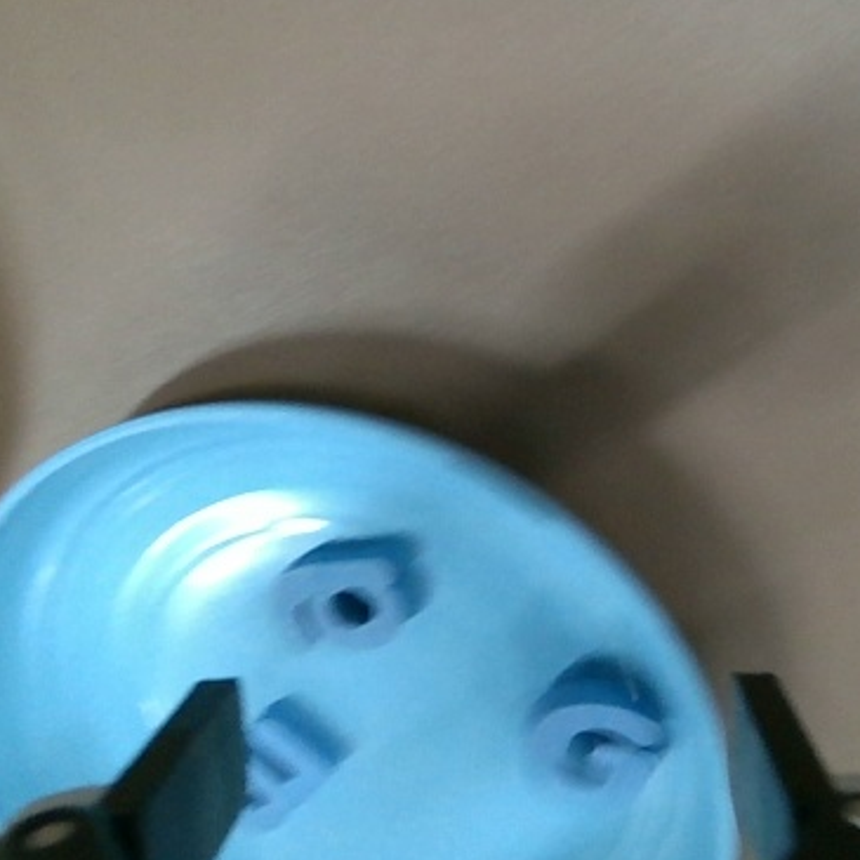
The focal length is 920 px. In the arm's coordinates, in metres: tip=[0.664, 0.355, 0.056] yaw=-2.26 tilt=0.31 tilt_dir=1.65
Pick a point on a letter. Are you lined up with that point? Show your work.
Letter: at (594, 717)
Where the gripper would land: (539, 584)
Offset right in the image ≈ 0.014 m
Offset up in the image ≈ -0.025 m
Image right, in the arm's axes = (cos(yaw), sin(yaw)) = (cos(-2.26), sin(-2.26)) = (-0.636, -0.772)
Image up, in the arm's axes = (-sin(yaw), cos(yaw)) = (0.772, -0.636)
Move = offset right * image right + offset up * image up = 0.014 * (-0.636, -0.772) + (-0.025) * (0.772, -0.636) = (-0.028, 0.005) m
Goal = tip + move = (0.664, 0.355) + (-0.028, 0.005) = (0.636, 0.360) m
Distance to move = sqrt((-0.028)^2 + 0.005^2) = 0.028 m
Lined up (within 0.02 m)? 0.028 >= 0.02, so no
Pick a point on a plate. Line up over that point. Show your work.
Plate: at (102, 573)
Where the gripper would land: (539, 584)
Offset right in the image ≈ -0.103 m
Offset up in the image ≈ -0.004 m
Image right, in the arm's axes = (cos(yaw), sin(yaw)) = (cos(-2.26), sin(-2.26)) = (-0.636, -0.772)
Image up, in the arm's axes = (-sin(yaw), cos(yaw)) = (0.772, -0.636)
Move = offset right * image right + offset up * image up = -0.103 * (-0.636, -0.772) + (-0.004) * (0.772, -0.636) = (0.062, 0.082) m
Goal = tip + move = (0.664, 0.355) + (0.062, 0.082) = (0.726, 0.437) m
Distance to move = sqrt(0.062^2 + 0.082^2) = 0.103 m
Already lined up (within 0.02 m)? 0.103 >= 0.02, so no
